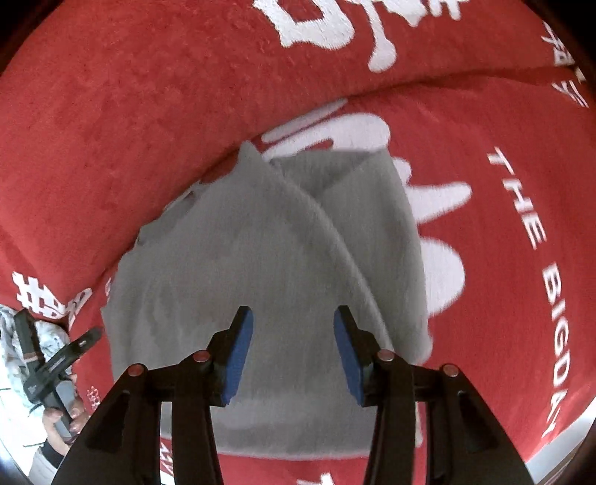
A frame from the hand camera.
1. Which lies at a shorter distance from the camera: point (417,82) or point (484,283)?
Point (417,82) and point (484,283) differ in depth, and the closer of them is point (484,283).
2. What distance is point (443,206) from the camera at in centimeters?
The scene depth at point (443,206) is 16.5 cm.
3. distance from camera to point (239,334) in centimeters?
The distance between the lens and point (239,334) is 9.9 cm.
